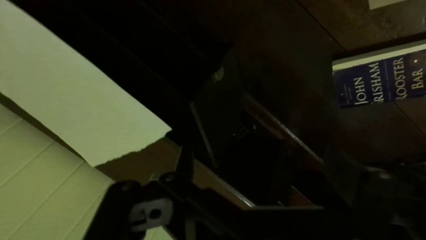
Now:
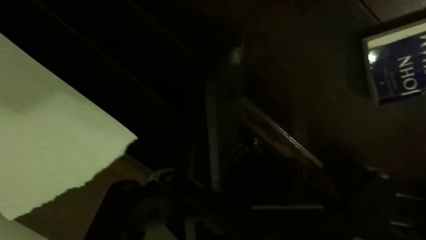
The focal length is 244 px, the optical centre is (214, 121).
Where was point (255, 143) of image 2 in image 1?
[254, 128]
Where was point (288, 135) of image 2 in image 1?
[280, 123]
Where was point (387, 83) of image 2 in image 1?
[345, 94]
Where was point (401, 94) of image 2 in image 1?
[354, 103]
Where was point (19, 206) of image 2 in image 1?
[100, 160]
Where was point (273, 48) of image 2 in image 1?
[268, 62]
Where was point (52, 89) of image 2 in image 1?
[129, 101]
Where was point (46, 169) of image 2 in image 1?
[120, 140]
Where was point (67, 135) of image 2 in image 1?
[134, 124]
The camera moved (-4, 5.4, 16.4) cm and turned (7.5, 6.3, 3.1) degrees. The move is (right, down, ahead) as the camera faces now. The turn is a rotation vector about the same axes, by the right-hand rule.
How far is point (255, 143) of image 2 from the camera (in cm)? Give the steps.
Same point in image 1: (254, 128)
Lens distortion: small
Without the rotation = (254, 128) rotated by (-7.5, -6.3, -3.1) degrees = (228, 159)
Disparity in x = 228 - 255 = -27 px
Pixels from centre = 228 - 214 = 14 px
Depth = (focal length * move right - pixels from centre * move ahead) / disparity = (244 * (-4) - 14 * 16.4) / (-27) = (-976 - 229.6) / (-27) = -1205.6 / (-27) = 44.7 cm
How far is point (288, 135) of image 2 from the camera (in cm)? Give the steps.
Same point in image 1: (280, 123)
Lens distortion: small
Without the rotation = (280, 123) rotated by (-7.5, -6.3, -3.1) degrees = (253, 152)
Disparity in x = 253 - 288 = -35 px
Pixels from centre = 253 - 214 = 39 px
Depth = (focal length * move right - pixels from centre * move ahead) / disparity = (244 * (-4) - 39 * 16.4) / (-35) = (-976 - 639.6) / (-35) = -1615.6 / (-35) = 46.2 cm
